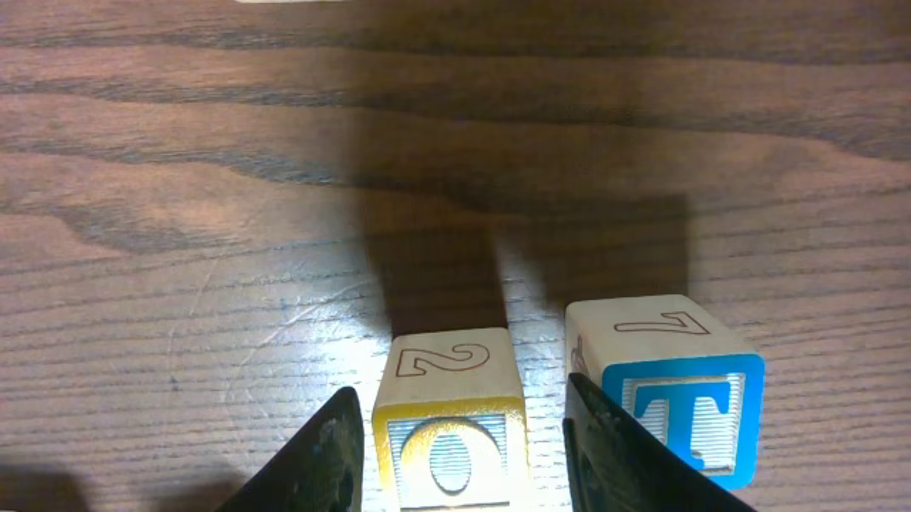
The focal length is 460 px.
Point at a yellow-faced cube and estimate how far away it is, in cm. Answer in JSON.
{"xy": [450, 403], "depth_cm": 8.4}
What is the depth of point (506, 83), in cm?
10.0
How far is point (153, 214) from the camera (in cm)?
10.9
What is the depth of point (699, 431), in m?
0.086
